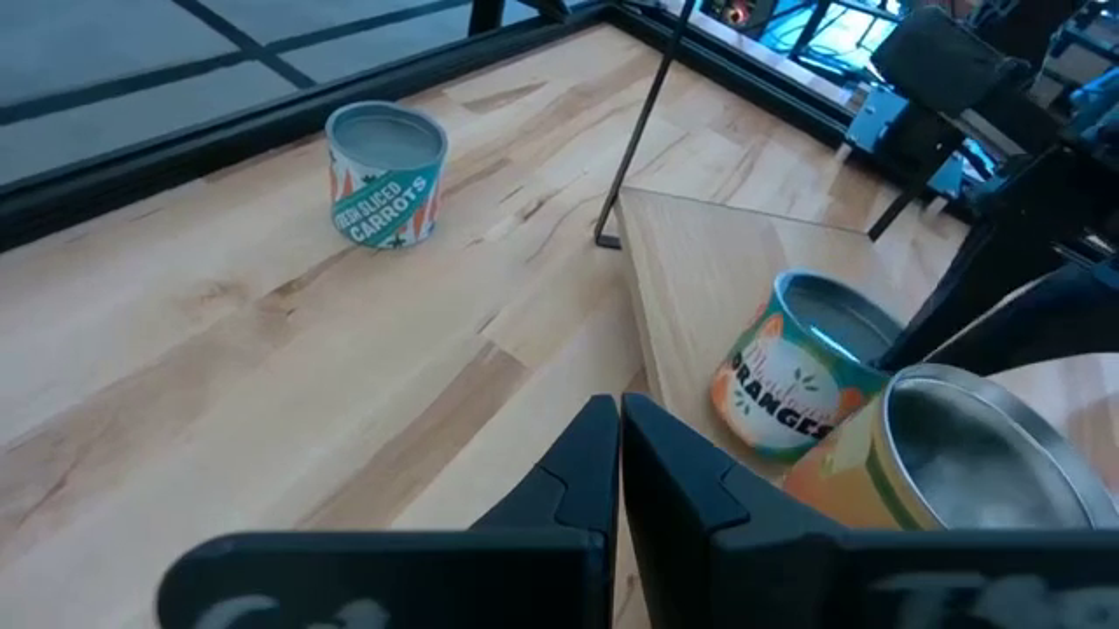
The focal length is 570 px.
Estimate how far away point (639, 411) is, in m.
0.095
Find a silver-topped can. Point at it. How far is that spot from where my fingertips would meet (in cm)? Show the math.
Where the fingertips would meet: at (617, 419), depth ≈ 11.0 cm
Silver-topped can: at (387, 140), depth ≈ 31.9 cm
Forward = object depth - fingertip depth = 31.9 - 11.0 = 20.9 cm
Right of the fingertips ≈ -11.1 cm
Down from the fingertips ≈ -12.0 cm
Total distance = sqrt(forward^2 + right^2 + down^2) = sqrt(20.9^2 + (-11.1)^2 + (-12.0)^2) = 26.5 cm
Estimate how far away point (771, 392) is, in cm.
22.8
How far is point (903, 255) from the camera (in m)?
0.500
